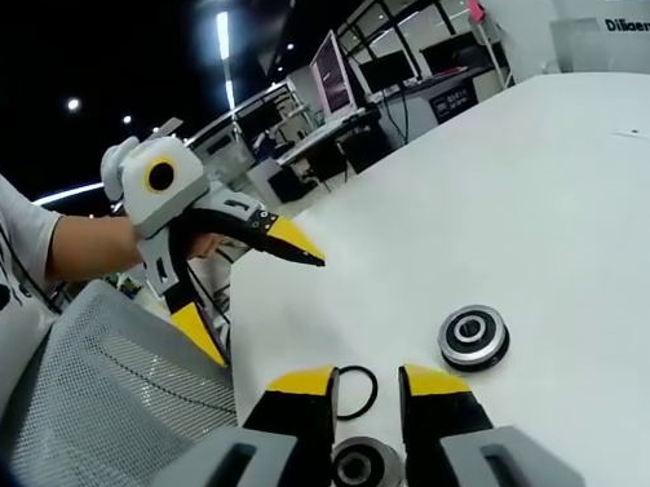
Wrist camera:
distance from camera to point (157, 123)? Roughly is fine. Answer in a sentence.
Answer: The camera sees point (157, 123) at a depth of 3.6 m.
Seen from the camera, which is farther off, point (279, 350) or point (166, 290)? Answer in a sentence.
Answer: When point (279, 350) and point (166, 290) are compared by camera distance, the farther is point (279, 350).
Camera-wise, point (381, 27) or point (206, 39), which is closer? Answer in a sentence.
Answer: Comparing point (381, 27) with point (206, 39), the nearer to the camera is point (206, 39).
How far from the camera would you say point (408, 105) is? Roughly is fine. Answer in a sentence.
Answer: In this image, the depth of point (408, 105) is roughly 1.7 m.
